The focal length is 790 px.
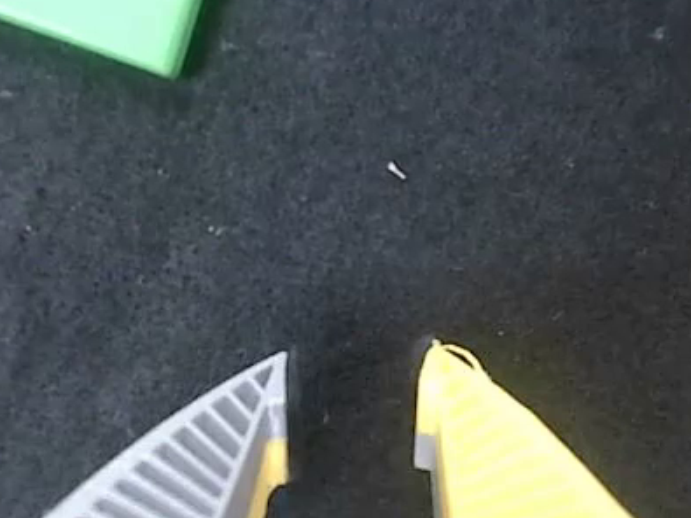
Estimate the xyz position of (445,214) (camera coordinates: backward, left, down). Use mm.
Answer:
(-134, -17, -8)

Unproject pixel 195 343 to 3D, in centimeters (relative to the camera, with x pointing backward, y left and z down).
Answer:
(-13.3, 2.5, 1.4)

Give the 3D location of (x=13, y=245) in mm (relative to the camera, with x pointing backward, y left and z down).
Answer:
(-129, 54, -2)

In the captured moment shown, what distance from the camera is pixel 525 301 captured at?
13.7cm

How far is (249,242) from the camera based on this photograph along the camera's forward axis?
0.433 ft

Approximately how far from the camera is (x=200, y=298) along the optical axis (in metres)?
0.132

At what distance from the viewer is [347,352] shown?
0.135 meters

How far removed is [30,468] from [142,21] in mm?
75

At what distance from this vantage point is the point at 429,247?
0.134 m

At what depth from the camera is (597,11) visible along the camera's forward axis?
0.133 meters

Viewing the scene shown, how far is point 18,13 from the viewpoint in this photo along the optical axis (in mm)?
118

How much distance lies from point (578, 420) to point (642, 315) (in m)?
0.021

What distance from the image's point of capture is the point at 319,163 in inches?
5.17

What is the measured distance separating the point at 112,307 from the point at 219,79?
0.136ft

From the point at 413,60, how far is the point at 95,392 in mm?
76

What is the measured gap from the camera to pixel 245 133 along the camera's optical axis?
13.0 cm

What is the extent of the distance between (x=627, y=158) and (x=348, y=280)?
0.051m
